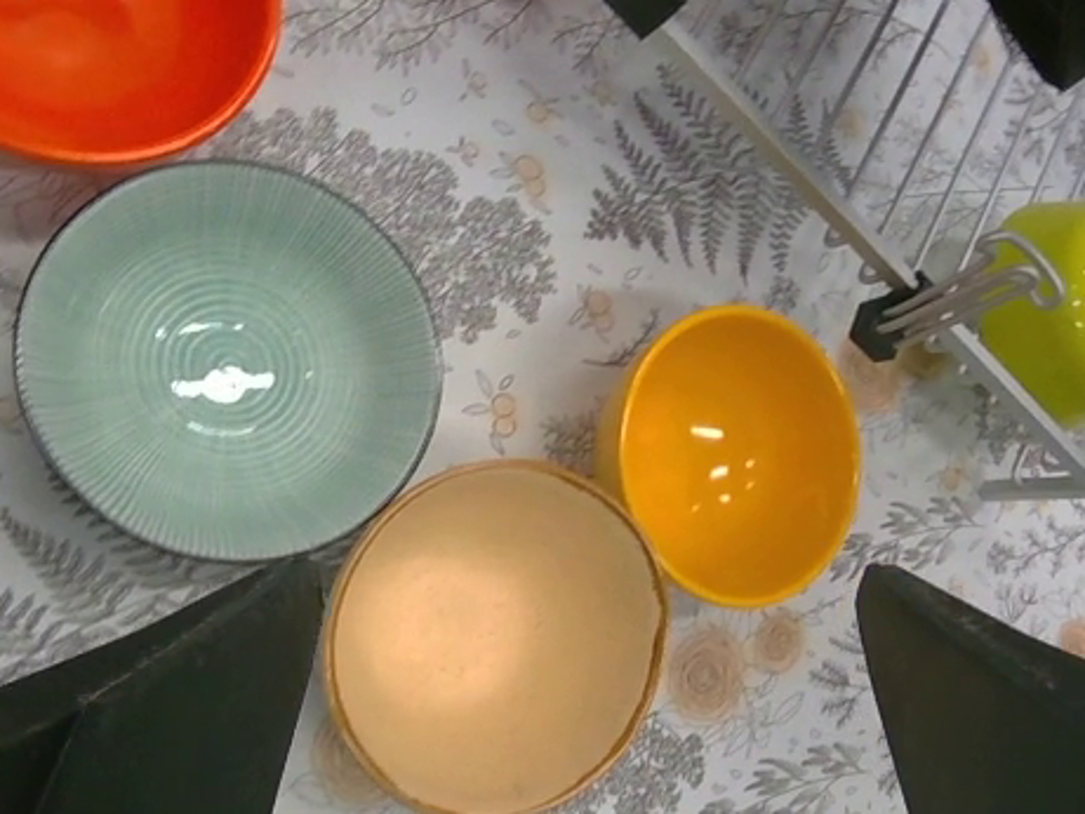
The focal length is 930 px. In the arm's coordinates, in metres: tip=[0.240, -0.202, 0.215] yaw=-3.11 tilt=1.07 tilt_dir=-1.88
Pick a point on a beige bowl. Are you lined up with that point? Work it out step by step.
Beige bowl: at (500, 638)
Going straight down, the gripper lands at: (348, 576)
Gap right in the image ≈ 0.070 m
Gap up in the image ≈ -0.022 m
Image right, in the arm's axes = (cos(yaw), sin(yaw)) = (cos(-3.11), sin(-3.11)) = (-1.000, -0.032)
Image up, in the arm's axes = (-sin(yaw), cos(yaw)) = (0.032, -1.000)
Move = gap right · image right + gap up · image up = 0.070 · (-1.000, -0.032) + (-0.022) · (0.032, -1.000) = (-0.071, 0.020) m
Goal = tip + move = (0.240, -0.202) + (-0.071, 0.020) = (0.169, -0.182) m
Length of the move = √((-0.071)² + 0.020²) = 0.074 m
Lined up (within 0.02 m)? 0.074 ≥ 0.02, so no
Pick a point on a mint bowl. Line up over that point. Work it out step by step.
Mint bowl: at (227, 356)
Going straight down, the gripper lands at: (348, 576)
Gap right in the image ≈ -0.029 m
Gap up in the image ≈ 0.069 m
Image right, in the arm's axes = (cos(yaw), sin(yaw)) = (cos(-3.11), sin(-3.11)) = (-1.000, -0.032)
Image up, in the arm's axes = (-sin(yaw), cos(yaw)) = (0.032, -1.000)
Move = gap right · image right + gap up · image up = -0.029 · (-1.000, -0.032) + 0.069 · (0.032, -1.000) = (0.031, -0.068) m
Goal = tip + move = (0.240, -0.202) + (0.031, -0.068) = (0.271, -0.270) m
Length of the move = √(0.031² + (-0.068)²) = 0.075 m
Lined up before the move (within 0.02 m)? 0.075 ≥ 0.02, so no
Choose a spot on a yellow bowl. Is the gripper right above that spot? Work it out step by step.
Yellow bowl: at (737, 455)
Going straight down, the gripper lands at: (348, 576)
Gap right in the image ≈ 0.168 m
Gap up in the image ≈ 0.050 m
Image right, in the arm's axes = (cos(yaw), sin(yaw)) = (cos(-3.11), sin(-3.11)) = (-1.000, -0.032)
Image up, in the arm's axes = (-sin(yaw), cos(yaw)) = (0.032, -1.000)
Move = gap right · image right + gap up · image up = 0.168 · (-1.000, -0.032) + 0.050 · (0.032, -1.000) = (-0.166, -0.055) m
Goal = tip + move = (0.240, -0.202) + (-0.166, -0.055) = (0.074, -0.257) m
Length of the move = √((-0.166)² + (-0.055)²) = 0.175 m
Lined up (within 0.02 m)? 0.175 ≥ 0.02, so no
